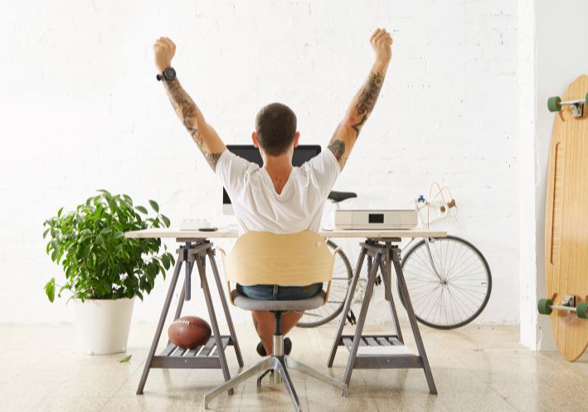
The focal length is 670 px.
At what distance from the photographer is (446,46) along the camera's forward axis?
14.9 feet

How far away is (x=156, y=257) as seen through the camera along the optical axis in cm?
383

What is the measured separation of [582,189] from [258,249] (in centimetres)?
188

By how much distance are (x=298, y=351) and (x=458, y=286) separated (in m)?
1.38

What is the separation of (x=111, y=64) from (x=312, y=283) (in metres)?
2.68

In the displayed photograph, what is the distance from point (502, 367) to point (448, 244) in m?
1.35

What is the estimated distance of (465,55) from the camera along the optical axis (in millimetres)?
4537

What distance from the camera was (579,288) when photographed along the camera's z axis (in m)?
3.33

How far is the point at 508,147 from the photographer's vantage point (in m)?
4.54

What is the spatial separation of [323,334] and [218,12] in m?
2.25

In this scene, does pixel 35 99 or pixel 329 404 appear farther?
pixel 35 99

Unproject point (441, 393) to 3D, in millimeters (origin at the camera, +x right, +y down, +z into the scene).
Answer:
(623, 791, 2820)

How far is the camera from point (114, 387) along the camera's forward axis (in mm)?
2935

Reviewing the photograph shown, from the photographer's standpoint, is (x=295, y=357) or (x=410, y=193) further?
(x=410, y=193)

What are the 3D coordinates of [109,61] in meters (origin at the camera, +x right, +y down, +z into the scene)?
(-1.26, -0.98, 4.54)

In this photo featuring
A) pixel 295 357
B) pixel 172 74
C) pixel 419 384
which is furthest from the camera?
pixel 295 357

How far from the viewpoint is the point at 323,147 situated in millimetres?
4505

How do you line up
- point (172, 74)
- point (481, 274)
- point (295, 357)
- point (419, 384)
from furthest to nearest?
point (481, 274)
point (295, 357)
point (419, 384)
point (172, 74)

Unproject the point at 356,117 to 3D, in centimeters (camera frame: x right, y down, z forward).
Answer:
(25, -35, 266)

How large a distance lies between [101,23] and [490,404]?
11.4 feet

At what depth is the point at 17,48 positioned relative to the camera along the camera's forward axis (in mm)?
4537

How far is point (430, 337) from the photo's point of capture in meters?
4.09
